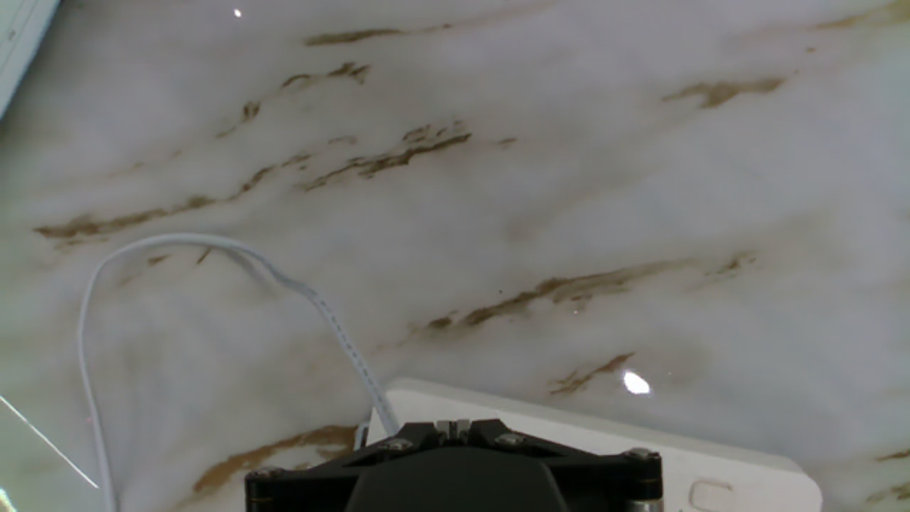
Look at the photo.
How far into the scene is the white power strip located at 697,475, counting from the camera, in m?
The white power strip located at 697,475 sits about 0.29 m away.
